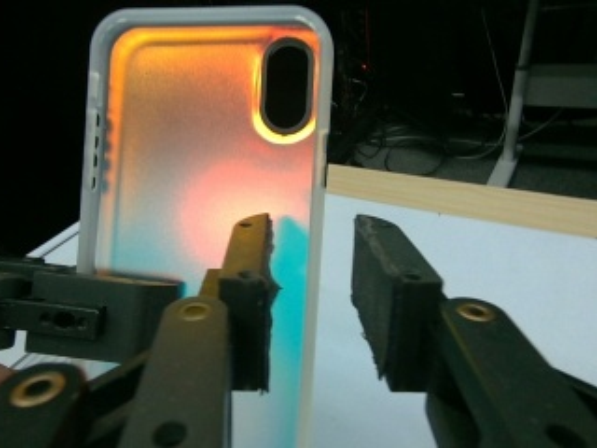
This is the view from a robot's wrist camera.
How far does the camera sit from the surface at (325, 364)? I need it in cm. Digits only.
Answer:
28.6
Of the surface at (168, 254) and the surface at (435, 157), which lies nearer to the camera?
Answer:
surface at (168, 254)
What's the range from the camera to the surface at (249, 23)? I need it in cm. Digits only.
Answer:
12.2
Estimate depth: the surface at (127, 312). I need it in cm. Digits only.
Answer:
10.9
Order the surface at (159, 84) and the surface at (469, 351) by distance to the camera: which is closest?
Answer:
surface at (469, 351)
